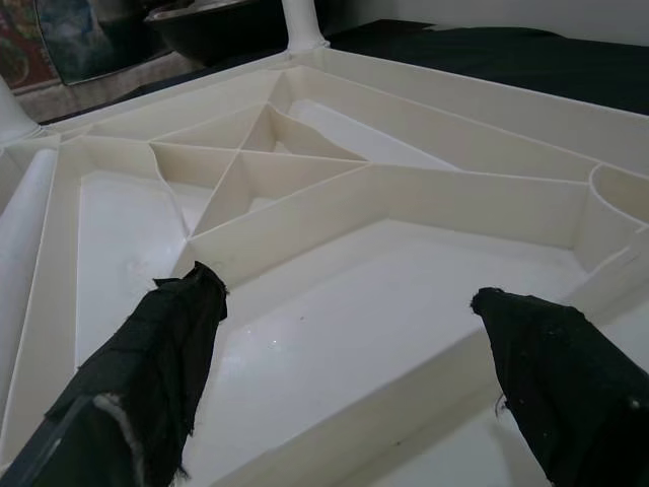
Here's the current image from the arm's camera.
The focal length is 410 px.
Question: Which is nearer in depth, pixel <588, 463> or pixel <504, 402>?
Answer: Pixel <588, 463>.

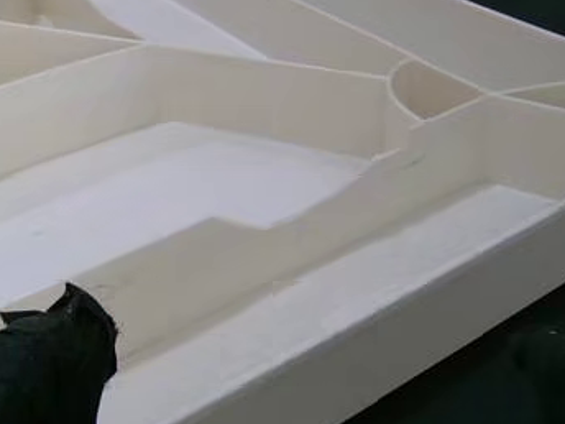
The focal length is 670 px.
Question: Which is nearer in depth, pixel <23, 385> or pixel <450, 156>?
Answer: Pixel <23, 385>.

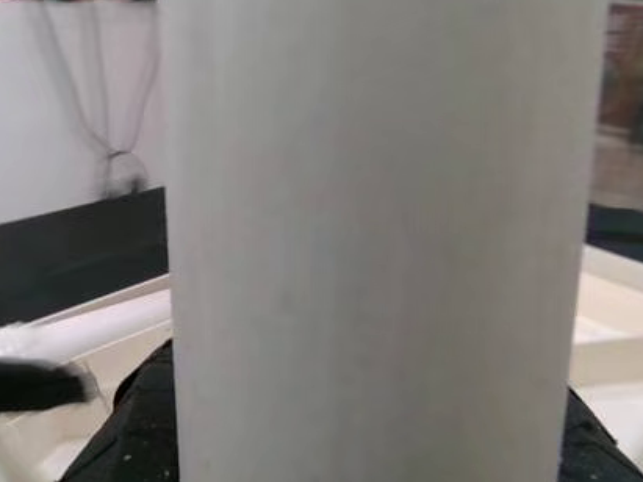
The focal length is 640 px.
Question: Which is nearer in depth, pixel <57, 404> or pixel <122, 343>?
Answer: Pixel <57, 404>.

